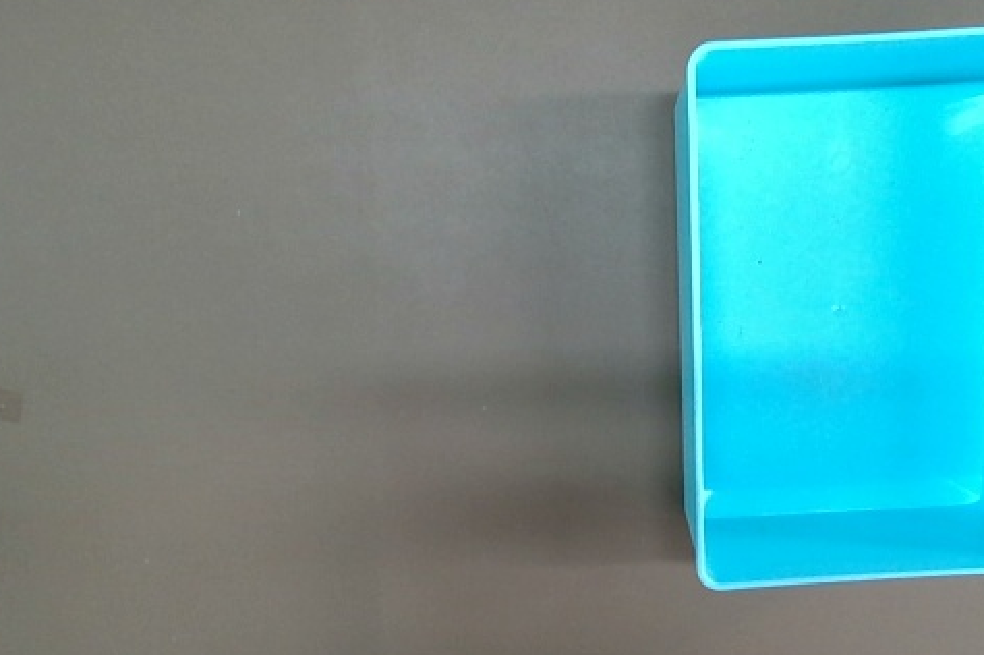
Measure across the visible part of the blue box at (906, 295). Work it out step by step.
Real span ≈ 32.0 cm
Edge pixels: (901, 34), (912, 575)
Span in the image = √((912 − 901)² + (575 − 34)²) = 541 px
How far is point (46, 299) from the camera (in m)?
0.565
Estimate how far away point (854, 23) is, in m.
0.526
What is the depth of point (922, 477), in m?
0.587
